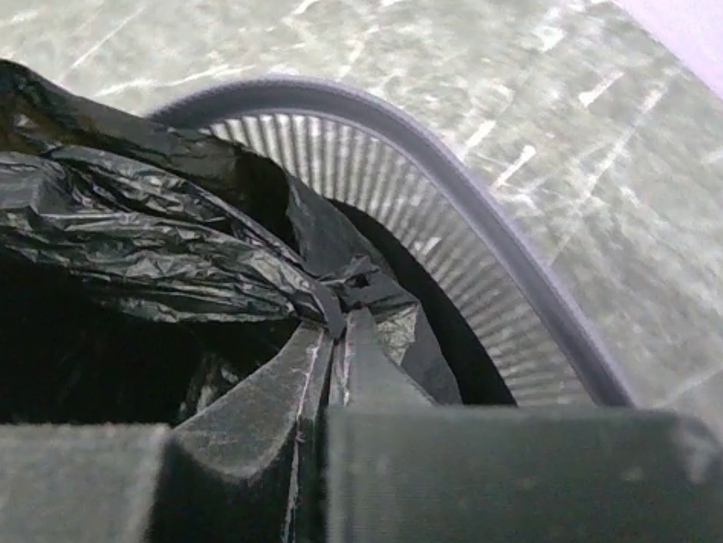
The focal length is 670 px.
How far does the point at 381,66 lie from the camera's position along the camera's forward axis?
55.7cm

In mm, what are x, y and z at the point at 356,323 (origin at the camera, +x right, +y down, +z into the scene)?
(-1, 10, 127)

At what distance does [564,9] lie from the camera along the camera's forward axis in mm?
575

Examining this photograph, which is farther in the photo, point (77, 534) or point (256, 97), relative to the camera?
point (256, 97)

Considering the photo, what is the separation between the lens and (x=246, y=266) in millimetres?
147

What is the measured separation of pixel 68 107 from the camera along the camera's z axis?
16.7cm

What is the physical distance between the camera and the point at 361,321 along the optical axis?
12.9 centimetres

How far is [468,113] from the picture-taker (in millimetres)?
553

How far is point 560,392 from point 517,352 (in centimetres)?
2.8

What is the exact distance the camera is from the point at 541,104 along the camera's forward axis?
55.7 centimetres

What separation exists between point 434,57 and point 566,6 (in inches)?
5.15

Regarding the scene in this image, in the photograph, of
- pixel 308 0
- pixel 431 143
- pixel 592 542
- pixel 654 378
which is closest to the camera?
pixel 592 542

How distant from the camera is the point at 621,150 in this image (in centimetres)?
55.2

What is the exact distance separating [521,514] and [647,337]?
21.29 inches

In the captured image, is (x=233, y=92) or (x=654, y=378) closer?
(x=233, y=92)

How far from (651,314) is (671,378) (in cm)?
5.1

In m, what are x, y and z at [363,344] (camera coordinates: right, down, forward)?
(0.000, 0.012, 0.113)

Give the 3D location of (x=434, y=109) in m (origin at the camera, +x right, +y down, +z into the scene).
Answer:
(0.062, -0.137, 0.552)

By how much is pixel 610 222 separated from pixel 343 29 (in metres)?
0.278

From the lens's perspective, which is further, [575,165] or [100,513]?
[575,165]

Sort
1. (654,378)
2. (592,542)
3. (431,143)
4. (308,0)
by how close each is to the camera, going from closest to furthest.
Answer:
1. (592,542)
2. (431,143)
3. (654,378)
4. (308,0)

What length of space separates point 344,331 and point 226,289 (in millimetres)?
37

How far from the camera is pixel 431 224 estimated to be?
0.273 meters
